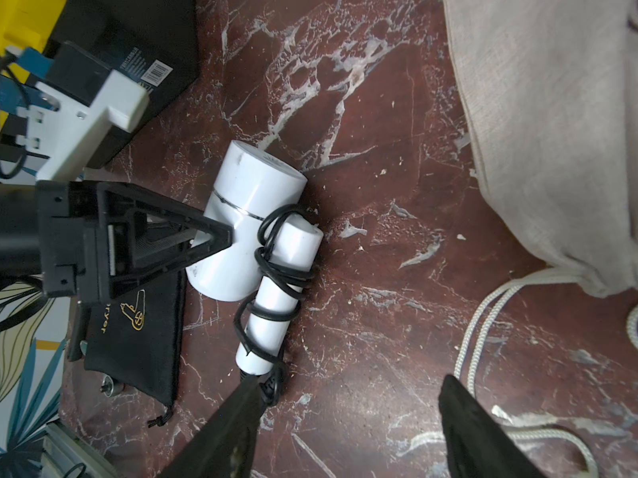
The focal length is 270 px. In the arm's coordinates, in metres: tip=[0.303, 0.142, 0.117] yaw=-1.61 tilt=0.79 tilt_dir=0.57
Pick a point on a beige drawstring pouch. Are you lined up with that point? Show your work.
Beige drawstring pouch: at (592, 144)
Spot straight below the gripper: (425, 337)
Gap right in the picture ≈ 0.079 m
Gap up in the picture ≈ 0.078 m
Picture right, in the arm's axes = (cos(yaw), sin(yaw)) = (cos(-1.61), sin(-1.61)) = (-0.039, -0.999)
Picture up, in the arm's axes = (-sin(yaw), cos(yaw)) = (0.999, -0.039)
Move = gap right × picture right + gap up × picture up = 0.079 × (-0.039, -0.999) + 0.078 × (0.999, -0.039) = (0.075, -0.082) m
Target = tip + move = (0.303, 0.142) + (0.075, -0.082) = (0.378, 0.060) m
Distance to move = √(0.075² + (-0.082)²) = 0.111 m
Lined up (within 0.02 m)? 0.111 ≥ 0.02, so no
